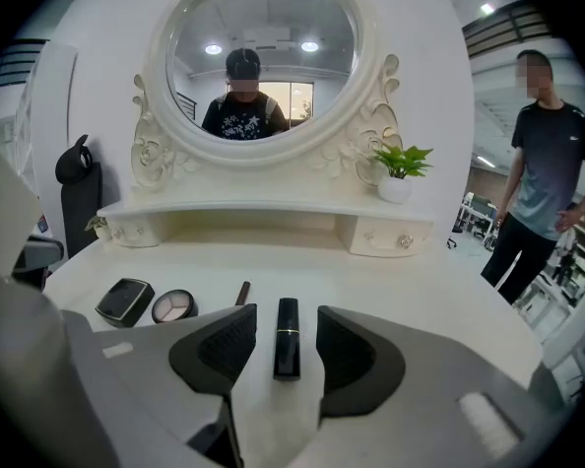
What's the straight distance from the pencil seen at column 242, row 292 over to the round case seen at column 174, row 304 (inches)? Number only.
3.1

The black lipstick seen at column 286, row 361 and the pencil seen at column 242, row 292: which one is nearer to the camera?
black lipstick

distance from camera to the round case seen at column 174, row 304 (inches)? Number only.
4.9

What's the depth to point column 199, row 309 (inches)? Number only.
5.6

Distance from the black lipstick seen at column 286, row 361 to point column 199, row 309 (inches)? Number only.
4.4

